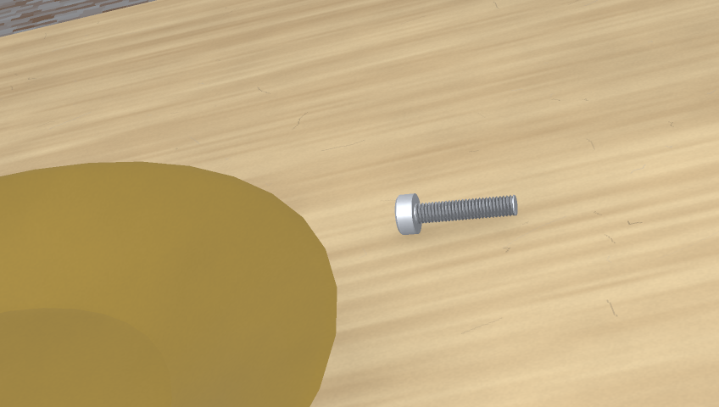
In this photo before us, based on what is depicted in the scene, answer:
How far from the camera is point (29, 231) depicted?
325mm

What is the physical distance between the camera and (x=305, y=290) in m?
0.263

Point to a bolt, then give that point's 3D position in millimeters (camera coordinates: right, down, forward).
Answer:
[448,210], at (21, 2, 303)

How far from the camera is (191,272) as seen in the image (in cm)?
29.5

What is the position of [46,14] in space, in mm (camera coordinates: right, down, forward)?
(-585, -352, 2453)

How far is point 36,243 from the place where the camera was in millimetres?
322

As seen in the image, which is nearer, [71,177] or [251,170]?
[71,177]

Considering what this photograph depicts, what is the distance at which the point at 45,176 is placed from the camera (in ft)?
1.092

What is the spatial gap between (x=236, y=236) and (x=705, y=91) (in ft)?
0.422

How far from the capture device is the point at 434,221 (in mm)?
305

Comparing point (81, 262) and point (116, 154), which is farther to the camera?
point (116, 154)

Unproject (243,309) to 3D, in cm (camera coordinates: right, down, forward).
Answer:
(-2.4, 2.2, 27.4)

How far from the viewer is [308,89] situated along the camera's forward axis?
0.392 m

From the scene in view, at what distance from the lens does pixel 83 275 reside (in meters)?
0.312

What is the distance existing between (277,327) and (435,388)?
3.3 centimetres

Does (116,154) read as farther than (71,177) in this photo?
Yes

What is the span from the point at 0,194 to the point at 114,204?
34 millimetres

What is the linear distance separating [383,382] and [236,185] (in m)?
0.067
